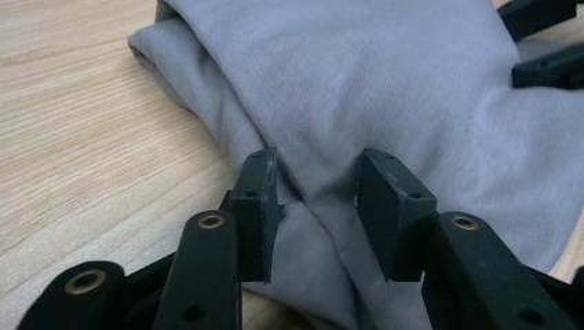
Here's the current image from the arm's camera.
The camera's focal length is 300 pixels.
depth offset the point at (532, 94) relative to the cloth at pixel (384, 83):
0.028 meters
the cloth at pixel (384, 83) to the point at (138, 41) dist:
0.103 meters
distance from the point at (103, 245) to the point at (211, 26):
0.087 meters
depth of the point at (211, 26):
0.110 meters
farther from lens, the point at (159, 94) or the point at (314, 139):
The point at (159, 94)
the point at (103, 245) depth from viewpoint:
0.104 meters
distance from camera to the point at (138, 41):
0.127 meters
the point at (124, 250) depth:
0.104 meters
